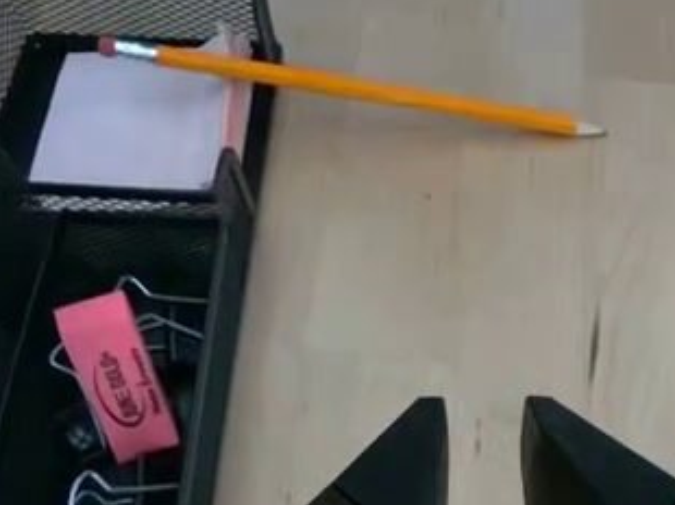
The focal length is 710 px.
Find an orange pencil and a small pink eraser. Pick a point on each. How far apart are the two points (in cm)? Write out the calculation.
Orange pencil: pixel (312, 79), depth: about 25.5 cm
Small pink eraser: pixel (123, 390), depth: about 20.0 cm
Difference in the image plane: about 11.6 cm
Depth difference = 25.5 - 20.0 = 5.5 cm
Total distance = sqrt(difference in the image plane^2 + depth difference^2) = sqrt(11.6^2 + 5.5^2) = 12.8 cm
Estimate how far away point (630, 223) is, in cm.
25.9
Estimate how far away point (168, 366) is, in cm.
21.5
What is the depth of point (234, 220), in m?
0.228
